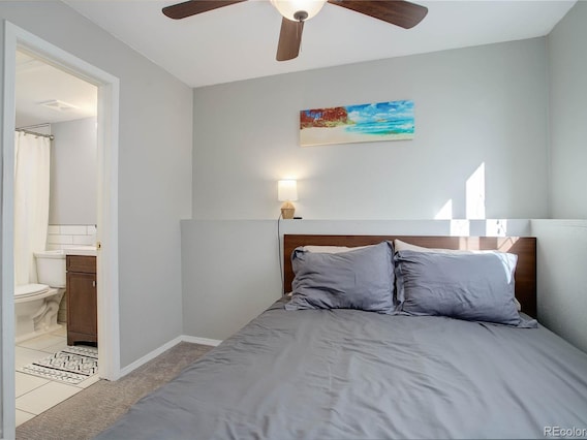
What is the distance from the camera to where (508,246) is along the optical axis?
2231 mm

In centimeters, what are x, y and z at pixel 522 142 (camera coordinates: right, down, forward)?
(175, -60, 243)

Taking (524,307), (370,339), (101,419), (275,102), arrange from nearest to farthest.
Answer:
1. (370,339)
2. (101,419)
3. (524,307)
4. (275,102)

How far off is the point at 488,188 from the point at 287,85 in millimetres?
1931

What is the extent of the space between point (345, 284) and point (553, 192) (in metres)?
1.73

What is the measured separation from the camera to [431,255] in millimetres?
2014

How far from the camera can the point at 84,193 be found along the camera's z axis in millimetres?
3506

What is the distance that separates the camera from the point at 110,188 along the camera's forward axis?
2201 mm

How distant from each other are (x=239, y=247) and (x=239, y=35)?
1722 millimetres

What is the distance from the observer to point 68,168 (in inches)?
141

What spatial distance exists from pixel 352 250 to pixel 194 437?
1.61 m

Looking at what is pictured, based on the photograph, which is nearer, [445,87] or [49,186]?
[445,87]

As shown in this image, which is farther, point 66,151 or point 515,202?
point 66,151

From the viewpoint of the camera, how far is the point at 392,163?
105 inches

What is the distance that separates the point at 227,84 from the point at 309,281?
7.14 feet

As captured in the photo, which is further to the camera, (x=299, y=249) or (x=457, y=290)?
(x=299, y=249)

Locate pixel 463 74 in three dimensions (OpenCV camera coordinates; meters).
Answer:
(1.36, -1.17, 2.53)

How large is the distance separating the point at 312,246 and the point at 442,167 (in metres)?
1.25

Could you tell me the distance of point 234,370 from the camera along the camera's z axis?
1.15m

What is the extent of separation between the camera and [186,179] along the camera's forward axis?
3.10m

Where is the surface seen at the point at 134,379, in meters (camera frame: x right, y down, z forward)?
(-1.18, 1.18, 2.22)

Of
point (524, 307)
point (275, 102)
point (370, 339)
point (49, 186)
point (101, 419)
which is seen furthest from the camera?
point (49, 186)

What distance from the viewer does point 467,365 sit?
1221mm
